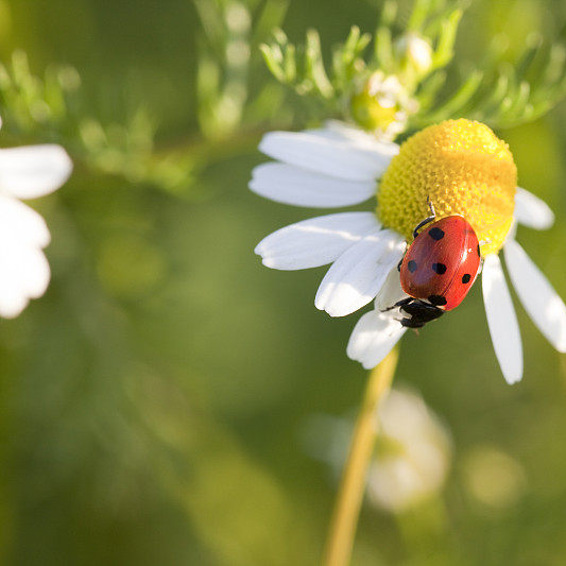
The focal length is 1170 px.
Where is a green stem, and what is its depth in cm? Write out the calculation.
Location: (358, 465)
Edges: (332, 565), (396, 346)
Size in pixels = √((396 - 332)² + (565 - 346)²) = 228 px
Physical size ≈ 1.5 cm
Distance = focal length × physical size / size in pixels = 1170 × 1.5 / 228 = 7.7 cm
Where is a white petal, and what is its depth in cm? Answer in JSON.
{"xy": [325, 155], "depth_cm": 7.6}
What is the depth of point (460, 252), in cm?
7.0
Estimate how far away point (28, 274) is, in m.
0.072
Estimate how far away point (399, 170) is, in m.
0.073
